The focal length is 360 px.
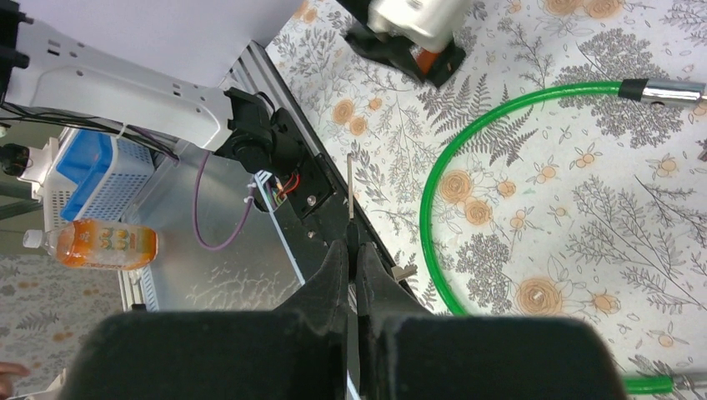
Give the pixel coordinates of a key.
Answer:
(350,182)

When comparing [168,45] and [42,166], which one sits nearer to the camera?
[168,45]

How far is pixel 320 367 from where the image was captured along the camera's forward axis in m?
0.049

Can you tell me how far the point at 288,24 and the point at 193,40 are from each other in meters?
0.182

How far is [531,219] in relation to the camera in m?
0.367

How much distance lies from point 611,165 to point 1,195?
10.060ft

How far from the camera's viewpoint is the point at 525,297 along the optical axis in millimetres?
356

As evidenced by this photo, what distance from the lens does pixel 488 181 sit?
0.400 m

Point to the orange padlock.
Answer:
(427, 60)

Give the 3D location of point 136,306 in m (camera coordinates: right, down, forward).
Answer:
(-0.449, 0.208, 0.727)

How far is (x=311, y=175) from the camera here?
53.6 centimetres

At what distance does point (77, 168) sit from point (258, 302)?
0.665 m

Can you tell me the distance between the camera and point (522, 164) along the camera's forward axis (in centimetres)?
38.3

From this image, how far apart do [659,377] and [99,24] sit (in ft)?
2.769

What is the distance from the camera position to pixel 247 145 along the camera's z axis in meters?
0.447

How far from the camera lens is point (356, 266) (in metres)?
0.115

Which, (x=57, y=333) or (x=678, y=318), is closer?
(x=678, y=318)

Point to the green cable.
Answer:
(427, 187)

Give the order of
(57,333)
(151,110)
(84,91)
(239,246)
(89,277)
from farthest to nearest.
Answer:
(89,277), (57,333), (239,246), (151,110), (84,91)

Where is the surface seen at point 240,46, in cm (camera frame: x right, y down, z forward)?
(-23.3, -31.6, 71.7)
